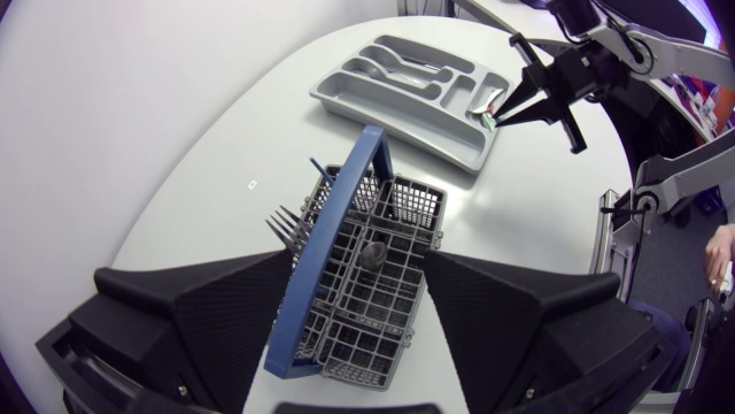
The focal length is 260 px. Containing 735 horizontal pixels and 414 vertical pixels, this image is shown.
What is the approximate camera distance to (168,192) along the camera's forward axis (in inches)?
20.02

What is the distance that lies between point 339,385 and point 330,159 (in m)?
0.376

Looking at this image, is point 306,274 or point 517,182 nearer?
point 306,274

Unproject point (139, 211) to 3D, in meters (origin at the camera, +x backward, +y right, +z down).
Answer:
(-0.499, -0.561, 0.060)

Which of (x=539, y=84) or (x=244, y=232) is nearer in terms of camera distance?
(x=539, y=84)

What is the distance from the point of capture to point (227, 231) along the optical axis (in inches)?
16.94

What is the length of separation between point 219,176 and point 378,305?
1.439ft

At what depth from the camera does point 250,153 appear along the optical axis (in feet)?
1.694

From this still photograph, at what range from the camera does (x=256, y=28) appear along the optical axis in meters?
0.586

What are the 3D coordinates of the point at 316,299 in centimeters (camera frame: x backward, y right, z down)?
(-23.6, -3.9, 10.9)

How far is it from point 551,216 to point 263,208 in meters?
0.502

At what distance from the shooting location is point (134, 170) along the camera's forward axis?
1.504 feet

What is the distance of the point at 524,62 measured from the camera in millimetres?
551

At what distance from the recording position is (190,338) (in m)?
0.042

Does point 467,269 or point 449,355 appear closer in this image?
point 467,269

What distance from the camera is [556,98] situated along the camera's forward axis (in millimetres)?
222

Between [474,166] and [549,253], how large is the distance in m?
0.190
